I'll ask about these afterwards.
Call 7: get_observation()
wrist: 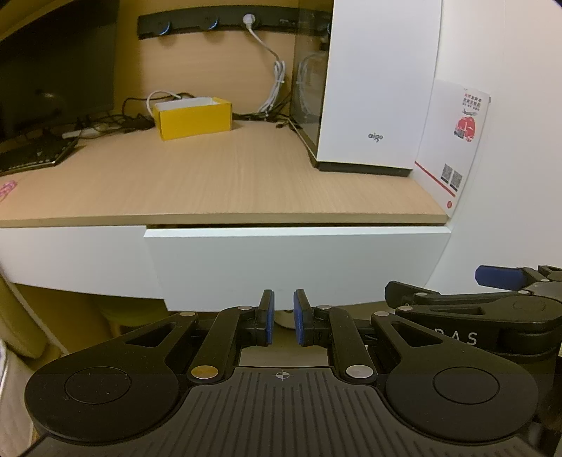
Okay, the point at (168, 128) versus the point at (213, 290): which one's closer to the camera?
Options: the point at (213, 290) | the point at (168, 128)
the point at (213, 290)

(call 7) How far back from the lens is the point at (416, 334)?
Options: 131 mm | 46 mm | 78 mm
78 mm

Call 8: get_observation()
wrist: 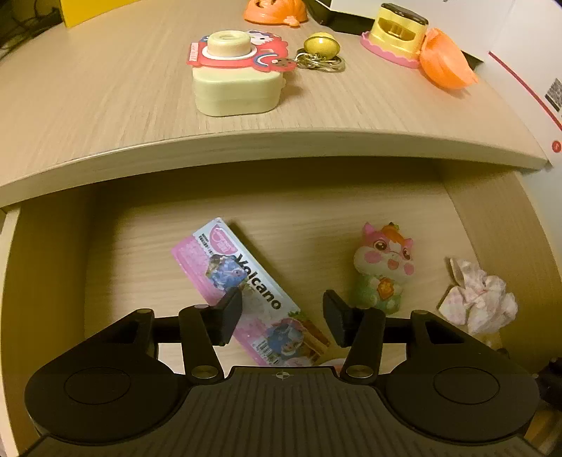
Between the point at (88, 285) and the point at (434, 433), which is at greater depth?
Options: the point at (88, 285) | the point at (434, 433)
the point at (88, 285)

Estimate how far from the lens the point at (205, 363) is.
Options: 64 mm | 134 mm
64 mm

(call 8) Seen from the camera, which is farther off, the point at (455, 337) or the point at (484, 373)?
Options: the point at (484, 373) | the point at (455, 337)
the point at (455, 337)

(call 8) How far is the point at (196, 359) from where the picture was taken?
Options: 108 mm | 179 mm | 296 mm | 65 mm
65 mm

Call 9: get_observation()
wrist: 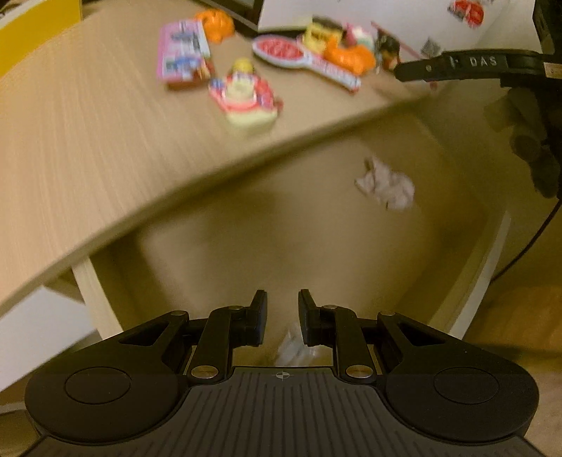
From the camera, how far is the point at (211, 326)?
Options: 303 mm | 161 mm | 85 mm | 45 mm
85 mm

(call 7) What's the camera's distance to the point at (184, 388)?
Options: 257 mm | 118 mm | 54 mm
54 mm

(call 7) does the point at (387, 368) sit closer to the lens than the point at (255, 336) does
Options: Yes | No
Yes

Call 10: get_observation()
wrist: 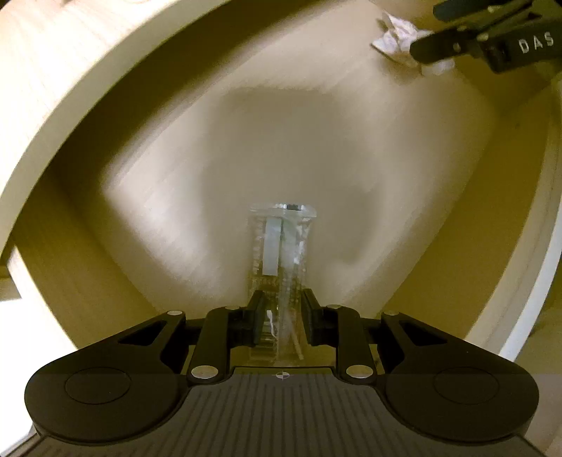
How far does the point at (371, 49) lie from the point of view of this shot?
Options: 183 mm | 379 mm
183 mm

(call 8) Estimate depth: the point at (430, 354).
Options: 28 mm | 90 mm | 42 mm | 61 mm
61 mm

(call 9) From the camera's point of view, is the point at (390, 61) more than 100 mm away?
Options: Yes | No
Yes

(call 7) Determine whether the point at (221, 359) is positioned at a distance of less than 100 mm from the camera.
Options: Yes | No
Yes

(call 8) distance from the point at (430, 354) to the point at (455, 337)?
18 mm

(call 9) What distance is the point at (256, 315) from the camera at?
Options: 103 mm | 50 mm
103 mm

